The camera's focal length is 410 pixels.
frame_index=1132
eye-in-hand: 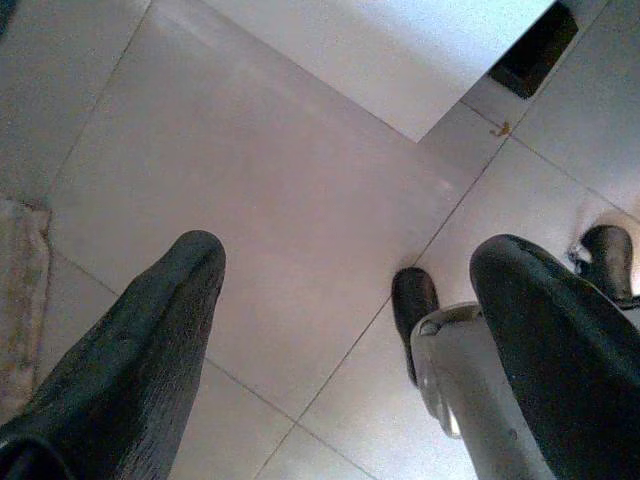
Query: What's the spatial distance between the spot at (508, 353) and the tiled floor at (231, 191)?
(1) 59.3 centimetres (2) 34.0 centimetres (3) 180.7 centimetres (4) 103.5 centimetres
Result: (1)
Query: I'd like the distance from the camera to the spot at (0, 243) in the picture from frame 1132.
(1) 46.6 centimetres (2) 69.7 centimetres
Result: (2)
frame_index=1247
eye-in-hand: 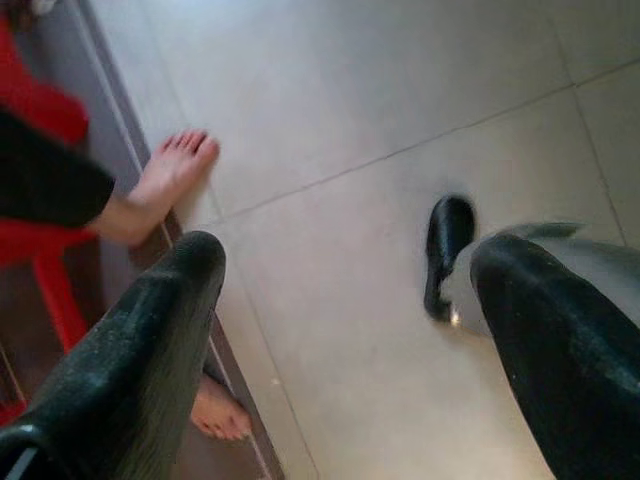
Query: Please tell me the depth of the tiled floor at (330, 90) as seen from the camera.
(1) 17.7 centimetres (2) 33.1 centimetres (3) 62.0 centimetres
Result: (3)
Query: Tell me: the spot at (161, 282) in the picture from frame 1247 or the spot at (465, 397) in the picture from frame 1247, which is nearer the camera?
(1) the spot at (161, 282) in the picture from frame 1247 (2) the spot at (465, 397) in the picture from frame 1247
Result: (1)
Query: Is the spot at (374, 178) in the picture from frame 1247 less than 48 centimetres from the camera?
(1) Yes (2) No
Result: (2)
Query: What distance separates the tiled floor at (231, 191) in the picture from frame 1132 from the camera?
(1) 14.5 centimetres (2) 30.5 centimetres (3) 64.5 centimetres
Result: (3)
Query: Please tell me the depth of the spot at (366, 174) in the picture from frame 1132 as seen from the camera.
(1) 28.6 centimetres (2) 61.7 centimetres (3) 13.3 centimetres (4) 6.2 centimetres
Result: (2)
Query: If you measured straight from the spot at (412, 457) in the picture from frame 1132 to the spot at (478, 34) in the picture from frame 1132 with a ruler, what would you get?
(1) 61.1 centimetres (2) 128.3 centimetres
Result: (1)
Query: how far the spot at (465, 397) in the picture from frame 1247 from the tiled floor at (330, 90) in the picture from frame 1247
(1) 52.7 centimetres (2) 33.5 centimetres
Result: (1)
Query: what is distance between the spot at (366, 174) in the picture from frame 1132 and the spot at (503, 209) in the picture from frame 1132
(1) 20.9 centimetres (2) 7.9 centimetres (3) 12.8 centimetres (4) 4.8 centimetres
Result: (1)
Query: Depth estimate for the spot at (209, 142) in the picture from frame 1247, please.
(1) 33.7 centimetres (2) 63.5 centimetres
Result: (2)
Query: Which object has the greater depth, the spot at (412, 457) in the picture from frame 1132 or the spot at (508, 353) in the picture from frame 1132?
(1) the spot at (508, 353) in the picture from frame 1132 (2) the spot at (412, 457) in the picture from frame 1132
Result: (2)
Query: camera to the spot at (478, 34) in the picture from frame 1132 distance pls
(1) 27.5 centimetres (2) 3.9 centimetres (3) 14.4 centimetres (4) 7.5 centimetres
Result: (1)
